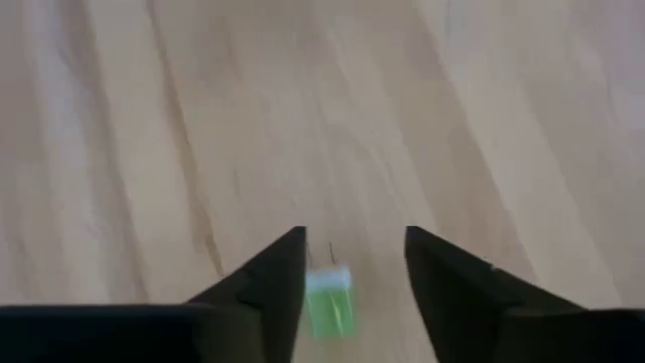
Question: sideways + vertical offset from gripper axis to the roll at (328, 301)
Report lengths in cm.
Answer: Left: 0.8 cm, down: 8.3 cm.

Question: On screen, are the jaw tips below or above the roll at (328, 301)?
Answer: Above.

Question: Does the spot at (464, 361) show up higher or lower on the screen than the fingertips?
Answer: Lower.

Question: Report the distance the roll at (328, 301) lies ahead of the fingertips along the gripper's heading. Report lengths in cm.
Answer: About 6.7 cm.

